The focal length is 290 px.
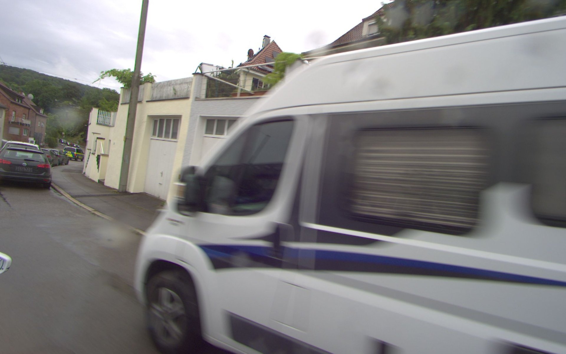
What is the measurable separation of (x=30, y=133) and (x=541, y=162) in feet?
293

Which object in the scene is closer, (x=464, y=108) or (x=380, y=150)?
(x=464, y=108)

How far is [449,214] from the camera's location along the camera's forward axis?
1.51 metres

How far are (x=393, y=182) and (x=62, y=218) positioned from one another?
8.11 meters

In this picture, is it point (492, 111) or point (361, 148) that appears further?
point (361, 148)

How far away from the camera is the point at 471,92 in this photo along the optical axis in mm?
1322

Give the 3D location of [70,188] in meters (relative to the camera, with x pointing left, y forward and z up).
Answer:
(8.69, 11.80, -0.15)

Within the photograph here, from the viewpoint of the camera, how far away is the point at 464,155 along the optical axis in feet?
4.93

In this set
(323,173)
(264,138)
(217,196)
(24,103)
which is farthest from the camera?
(24,103)

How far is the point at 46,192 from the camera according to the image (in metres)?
10.8

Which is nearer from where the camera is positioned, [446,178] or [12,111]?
[446,178]

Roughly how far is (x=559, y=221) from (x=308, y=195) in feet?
3.77

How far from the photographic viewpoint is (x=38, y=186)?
1202 centimetres

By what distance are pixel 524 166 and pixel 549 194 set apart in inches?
7.2

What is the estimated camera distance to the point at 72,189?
37.8 ft

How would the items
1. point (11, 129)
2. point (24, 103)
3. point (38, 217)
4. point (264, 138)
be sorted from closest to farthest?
point (264, 138) → point (38, 217) → point (11, 129) → point (24, 103)

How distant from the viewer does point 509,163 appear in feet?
3.94

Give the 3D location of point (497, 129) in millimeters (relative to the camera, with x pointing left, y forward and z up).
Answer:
(-918, 1253, 229)

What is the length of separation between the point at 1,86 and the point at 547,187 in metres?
78.5

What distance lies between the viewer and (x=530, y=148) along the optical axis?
1287mm

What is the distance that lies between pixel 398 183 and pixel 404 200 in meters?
0.09

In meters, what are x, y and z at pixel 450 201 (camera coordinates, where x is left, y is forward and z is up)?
(-0.86, 1.50, -0.08)

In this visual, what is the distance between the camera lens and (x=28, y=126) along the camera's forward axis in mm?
57454
